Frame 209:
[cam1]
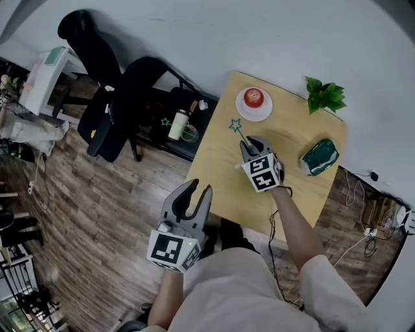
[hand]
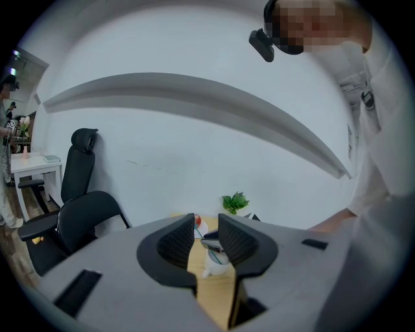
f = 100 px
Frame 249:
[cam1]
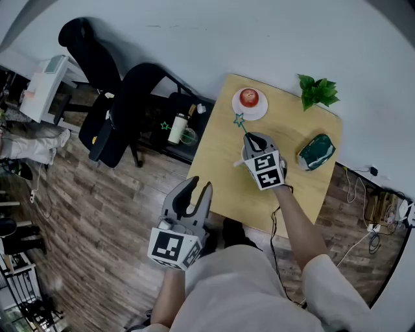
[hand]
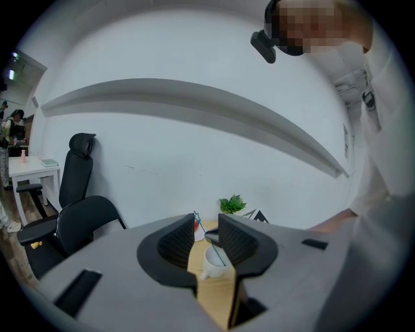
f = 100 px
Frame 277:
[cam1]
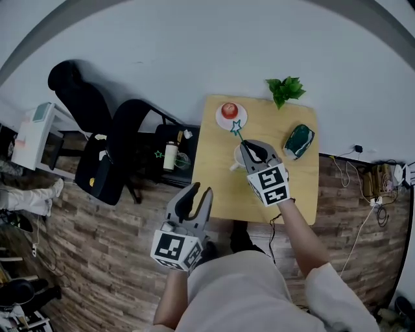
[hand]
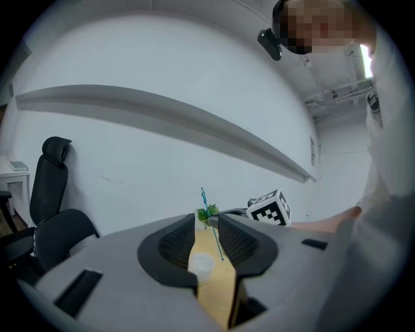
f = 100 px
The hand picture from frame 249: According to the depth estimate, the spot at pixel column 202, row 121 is 23 inches from the camera.
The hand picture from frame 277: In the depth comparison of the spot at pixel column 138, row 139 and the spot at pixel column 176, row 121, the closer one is the spot at pixel column 138, row 139.
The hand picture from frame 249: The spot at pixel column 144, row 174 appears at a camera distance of 22 inches.
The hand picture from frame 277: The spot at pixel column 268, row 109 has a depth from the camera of 29 inches.
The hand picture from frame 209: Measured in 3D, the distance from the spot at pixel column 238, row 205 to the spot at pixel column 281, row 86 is 32 inches.
